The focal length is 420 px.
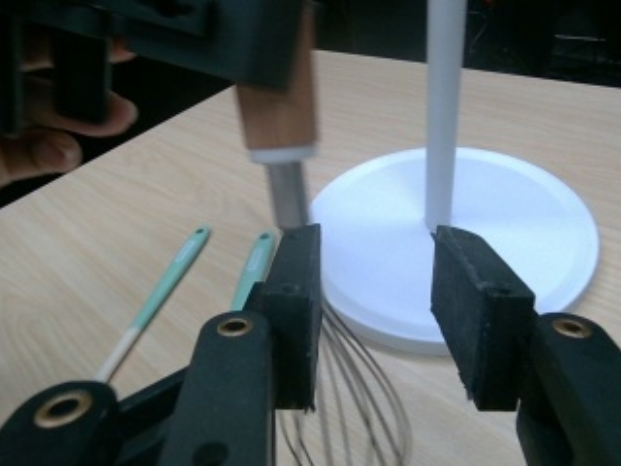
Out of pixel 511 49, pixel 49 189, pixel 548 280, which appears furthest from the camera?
pixel 511 49

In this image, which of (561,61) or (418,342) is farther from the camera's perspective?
(561,61)

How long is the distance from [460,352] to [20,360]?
32.2 cm

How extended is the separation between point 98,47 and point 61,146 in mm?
42

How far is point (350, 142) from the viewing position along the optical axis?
1.440 feet

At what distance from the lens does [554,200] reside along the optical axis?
0.977 feet

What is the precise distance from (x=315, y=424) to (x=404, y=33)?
65.71 inches

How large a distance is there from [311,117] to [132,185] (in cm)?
39.4

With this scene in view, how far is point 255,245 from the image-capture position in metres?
0.333

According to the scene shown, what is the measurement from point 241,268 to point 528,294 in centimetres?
27.3

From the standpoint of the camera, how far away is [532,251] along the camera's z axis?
26.7cm

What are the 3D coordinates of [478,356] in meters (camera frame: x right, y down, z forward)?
(0.030, 0.022, 0.073)

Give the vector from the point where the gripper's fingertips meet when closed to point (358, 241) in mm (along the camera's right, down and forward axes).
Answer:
(18, 0, 196)

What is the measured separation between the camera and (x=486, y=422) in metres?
0.205

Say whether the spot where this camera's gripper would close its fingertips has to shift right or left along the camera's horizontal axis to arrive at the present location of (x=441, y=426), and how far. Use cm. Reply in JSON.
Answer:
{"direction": "right", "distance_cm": 4.9}

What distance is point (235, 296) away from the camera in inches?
11.77

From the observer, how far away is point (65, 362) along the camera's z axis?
29.2 centimetres

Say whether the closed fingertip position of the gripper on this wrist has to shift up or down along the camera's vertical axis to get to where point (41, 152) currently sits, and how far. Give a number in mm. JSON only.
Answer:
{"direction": "up", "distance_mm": 36}

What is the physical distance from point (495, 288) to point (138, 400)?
0.197ft

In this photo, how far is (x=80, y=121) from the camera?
6.03 inches

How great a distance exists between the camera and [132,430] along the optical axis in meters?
0.065

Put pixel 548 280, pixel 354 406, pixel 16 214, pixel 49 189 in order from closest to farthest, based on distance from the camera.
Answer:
pixel 354 406 → pixel 548 280 → pixel 16 214 → pixel 49 189

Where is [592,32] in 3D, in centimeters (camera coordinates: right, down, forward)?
(126.5, -90.1, 178.2)

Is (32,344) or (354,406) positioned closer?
(354,406)

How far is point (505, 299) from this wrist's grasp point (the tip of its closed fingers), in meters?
0.046

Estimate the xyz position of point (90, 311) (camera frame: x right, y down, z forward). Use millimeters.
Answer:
(-162, 58, 325)

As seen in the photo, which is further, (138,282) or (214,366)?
(138,282)
